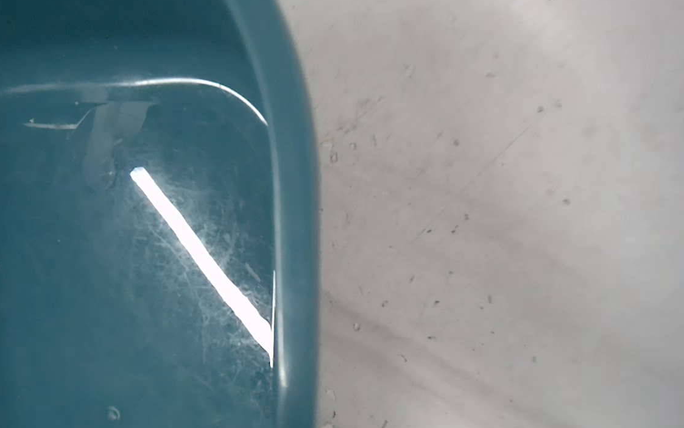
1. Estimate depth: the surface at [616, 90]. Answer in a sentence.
I'd estimate 151 millimeters.
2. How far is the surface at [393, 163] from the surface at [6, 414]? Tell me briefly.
approx 169 millimeters
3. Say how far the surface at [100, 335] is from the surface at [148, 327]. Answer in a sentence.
The distance is about 18 millimeters.
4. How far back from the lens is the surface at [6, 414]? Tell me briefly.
About 132 millimeters.
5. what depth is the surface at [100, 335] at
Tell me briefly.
127 millimeters or so.
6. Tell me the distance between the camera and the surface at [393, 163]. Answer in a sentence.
The surface at [393, 163] sits about 154 millimeters away.
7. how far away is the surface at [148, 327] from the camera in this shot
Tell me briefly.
Roughly 127 millimeters from the viewpoint.
